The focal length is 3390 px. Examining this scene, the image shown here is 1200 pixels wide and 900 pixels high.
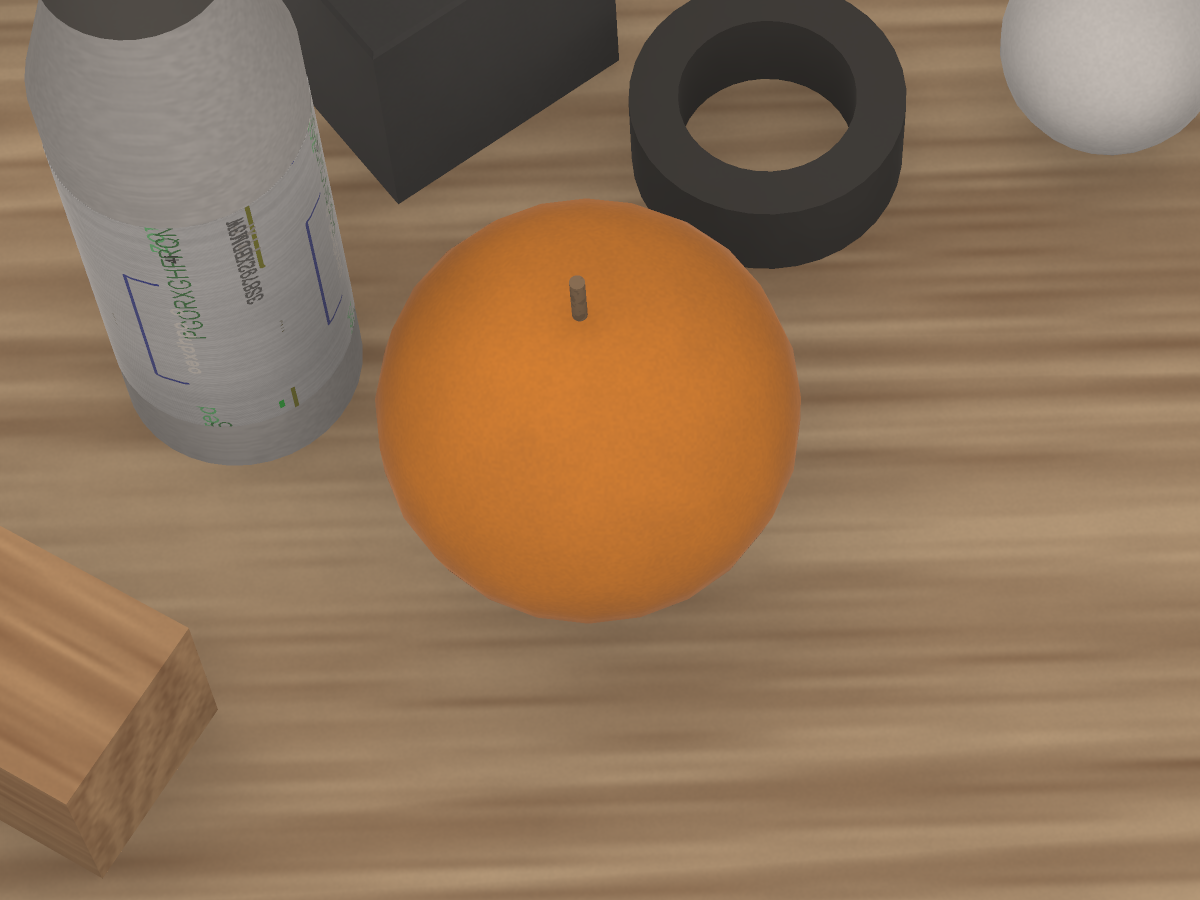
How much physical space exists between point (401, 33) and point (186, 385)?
0.232 feet

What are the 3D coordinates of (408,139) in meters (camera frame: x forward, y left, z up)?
(0.605, 0.034, 0.055)

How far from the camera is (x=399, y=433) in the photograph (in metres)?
0.546

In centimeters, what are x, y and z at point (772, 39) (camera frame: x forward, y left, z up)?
(61.9, -3.2, 7.5)

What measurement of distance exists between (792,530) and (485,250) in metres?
0.080

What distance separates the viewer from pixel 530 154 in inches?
24.60

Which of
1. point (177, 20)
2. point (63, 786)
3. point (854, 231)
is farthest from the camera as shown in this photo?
point (854, 231)

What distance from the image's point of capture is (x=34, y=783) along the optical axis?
1.756ft

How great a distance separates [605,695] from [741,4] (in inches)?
5.18

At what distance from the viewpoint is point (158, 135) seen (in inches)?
19.95

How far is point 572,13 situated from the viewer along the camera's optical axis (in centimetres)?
60.9

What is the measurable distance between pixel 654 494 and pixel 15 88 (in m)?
0.174

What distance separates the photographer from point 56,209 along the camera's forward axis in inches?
24.55

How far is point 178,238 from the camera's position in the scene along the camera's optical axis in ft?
1.732

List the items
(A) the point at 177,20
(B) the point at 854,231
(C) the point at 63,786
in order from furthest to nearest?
(B) the point at 854,231 > (C) the point at 63,786 > (A) the point at 177,20

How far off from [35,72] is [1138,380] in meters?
0.205

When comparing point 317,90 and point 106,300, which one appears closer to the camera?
point 106,300

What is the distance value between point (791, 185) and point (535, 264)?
0.242 feet

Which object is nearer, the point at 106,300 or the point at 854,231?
the point at 106,300

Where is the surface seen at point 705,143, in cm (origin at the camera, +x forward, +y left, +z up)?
(62.5, -1.9, 5.7)

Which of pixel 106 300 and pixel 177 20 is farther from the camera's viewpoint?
pixel 106 300

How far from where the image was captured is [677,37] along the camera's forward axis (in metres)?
0.613

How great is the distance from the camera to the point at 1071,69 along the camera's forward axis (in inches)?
23.27
